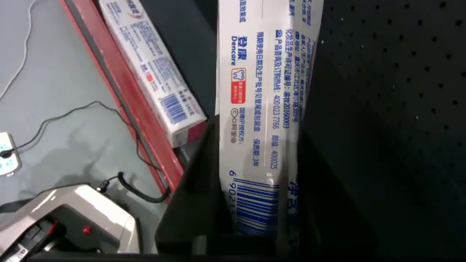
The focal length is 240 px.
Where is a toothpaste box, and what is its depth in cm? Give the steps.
Location: (172, 101)
Endpoints: (135, 75), (170, 57)
Size in pixels = √((170 - 135)² + (75 - 57)²) = 39 px
Actual size ≈ 4.4 cm
Depth = focal length × actual size / size in pixels = 240 × 4.4 / 39 = 27.1 cm
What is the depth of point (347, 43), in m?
0.381
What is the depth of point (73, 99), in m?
1.250
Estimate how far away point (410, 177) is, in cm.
35.7
